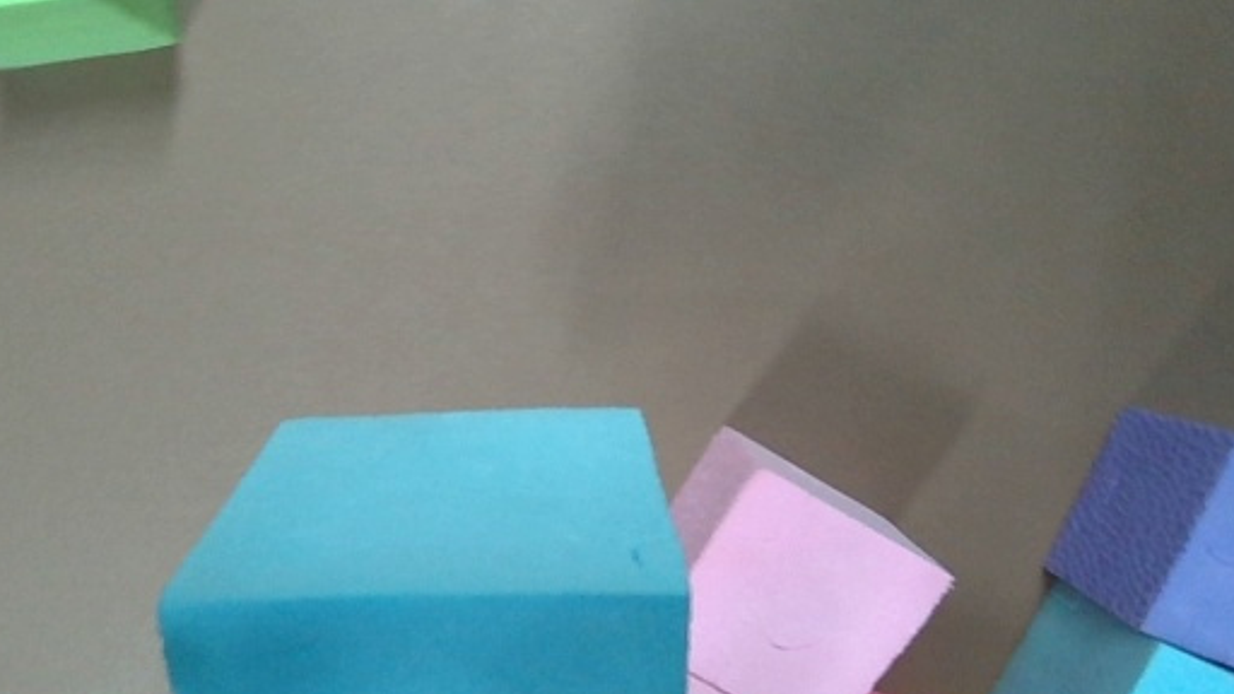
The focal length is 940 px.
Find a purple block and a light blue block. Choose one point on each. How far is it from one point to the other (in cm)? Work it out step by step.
Purple block: pixel (1172, 533), depth ~ 25.5 cm
Light blue block: pixel (427, 613), depth ~ 10.6 cm
Gap in the image plane ~ 19.1 cm
Depth gap = 25.5 - 10.6 = 14.9 cm
Total distance = sqrt(gap in the image plane**2 + depth gap**2) = sqrt(19.1**2 + 14.9**2) = 24.2 cm
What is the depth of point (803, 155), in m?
0.29
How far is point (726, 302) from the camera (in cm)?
29.8
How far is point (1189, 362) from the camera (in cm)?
29.6
